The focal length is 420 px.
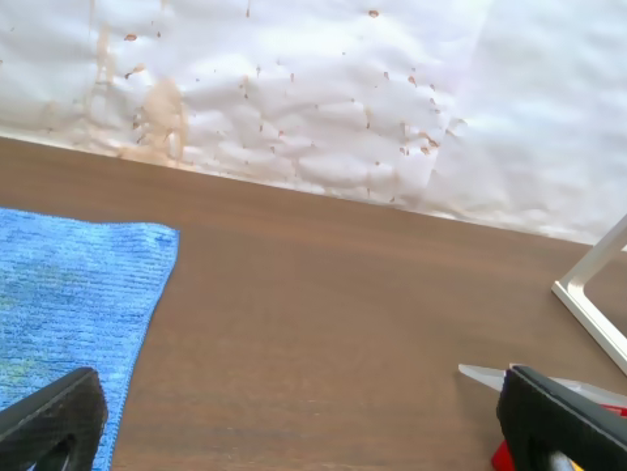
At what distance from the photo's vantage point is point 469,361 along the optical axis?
1.266 ft

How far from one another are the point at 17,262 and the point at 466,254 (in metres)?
0.506

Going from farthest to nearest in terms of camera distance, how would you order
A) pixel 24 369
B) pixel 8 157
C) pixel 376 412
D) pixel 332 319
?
pixel 8 157
pixel 332 319
pixel 376 412
pixel 24 369

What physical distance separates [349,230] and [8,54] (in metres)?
0.476

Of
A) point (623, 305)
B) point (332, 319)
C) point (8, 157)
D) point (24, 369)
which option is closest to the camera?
point (24, 369)

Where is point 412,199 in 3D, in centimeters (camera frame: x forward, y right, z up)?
(64.9, 14.8, 5.4)

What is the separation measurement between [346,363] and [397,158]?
1.169ft

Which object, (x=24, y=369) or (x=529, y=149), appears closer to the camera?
(x=24, y=369)

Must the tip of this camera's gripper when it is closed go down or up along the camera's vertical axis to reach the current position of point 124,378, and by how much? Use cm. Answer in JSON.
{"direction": "down", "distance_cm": 6.0}

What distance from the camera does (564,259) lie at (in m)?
0.635

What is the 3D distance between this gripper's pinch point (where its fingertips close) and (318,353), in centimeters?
25.9

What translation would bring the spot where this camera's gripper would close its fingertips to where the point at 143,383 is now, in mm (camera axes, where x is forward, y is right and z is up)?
(184, -111, -65)

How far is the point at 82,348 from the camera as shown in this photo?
28.7 cm

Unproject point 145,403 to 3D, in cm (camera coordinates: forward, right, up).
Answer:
(26.8, -10.9, -10.9)

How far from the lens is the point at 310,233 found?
1.700ft

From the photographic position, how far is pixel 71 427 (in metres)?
0.085

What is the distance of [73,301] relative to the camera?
322mm

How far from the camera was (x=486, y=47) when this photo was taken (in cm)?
56.3

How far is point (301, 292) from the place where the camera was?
413mm

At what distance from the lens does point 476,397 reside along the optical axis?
350mm

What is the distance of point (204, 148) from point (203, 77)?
0.305 ft

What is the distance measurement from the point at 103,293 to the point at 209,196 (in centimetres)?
22.4

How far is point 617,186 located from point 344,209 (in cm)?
43.8

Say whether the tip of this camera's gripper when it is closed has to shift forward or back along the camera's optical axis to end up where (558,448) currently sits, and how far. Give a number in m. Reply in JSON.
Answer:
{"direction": "back", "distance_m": 0.023}

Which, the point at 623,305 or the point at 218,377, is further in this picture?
the point at 623,305

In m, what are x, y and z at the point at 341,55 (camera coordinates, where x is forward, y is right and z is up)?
(0.545, 0.035, 0.230)

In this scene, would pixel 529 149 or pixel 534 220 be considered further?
pixel 534 220
